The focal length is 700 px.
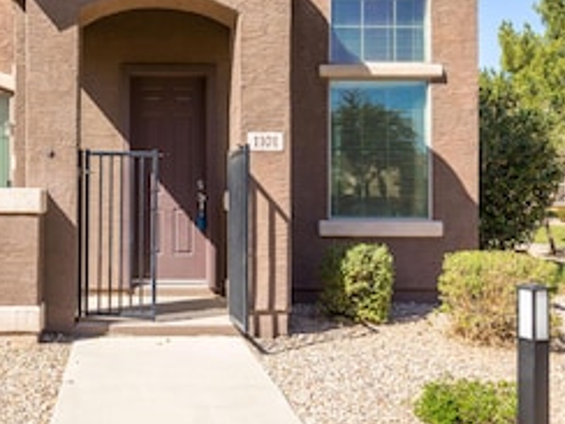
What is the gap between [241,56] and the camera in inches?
310

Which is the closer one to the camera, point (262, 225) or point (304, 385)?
point (304, 385)

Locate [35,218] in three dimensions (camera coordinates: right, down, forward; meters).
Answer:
(-2.59, 0.07, 7.03)

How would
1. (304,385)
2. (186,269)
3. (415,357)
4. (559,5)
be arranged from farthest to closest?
1. (559,5)
2. (186,269)
3. (415,357)
4. (304,385)

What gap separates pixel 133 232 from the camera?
950 cm

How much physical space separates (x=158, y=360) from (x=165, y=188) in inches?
146

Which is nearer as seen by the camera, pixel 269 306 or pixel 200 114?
pixel 269 306

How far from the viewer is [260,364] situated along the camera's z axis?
22.6ft

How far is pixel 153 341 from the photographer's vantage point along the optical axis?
24.4ft

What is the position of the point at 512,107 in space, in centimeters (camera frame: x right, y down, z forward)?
(394, -188, 1359)

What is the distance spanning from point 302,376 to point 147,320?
2098mm

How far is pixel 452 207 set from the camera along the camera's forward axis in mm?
11216

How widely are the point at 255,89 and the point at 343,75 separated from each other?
10.5ft

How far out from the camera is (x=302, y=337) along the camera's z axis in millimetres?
8197

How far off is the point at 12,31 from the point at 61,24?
296cm

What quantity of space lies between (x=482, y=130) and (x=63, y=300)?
27.0ft

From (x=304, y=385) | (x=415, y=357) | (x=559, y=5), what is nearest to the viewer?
(x=304, y=385)

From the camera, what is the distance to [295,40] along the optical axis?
10651 mm

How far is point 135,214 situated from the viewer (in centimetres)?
967

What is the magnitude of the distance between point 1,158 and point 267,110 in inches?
173

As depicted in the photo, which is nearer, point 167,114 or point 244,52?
point 244,52

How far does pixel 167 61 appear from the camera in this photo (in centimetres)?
967

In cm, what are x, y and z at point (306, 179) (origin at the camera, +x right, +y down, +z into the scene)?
(29, -49, 1074)
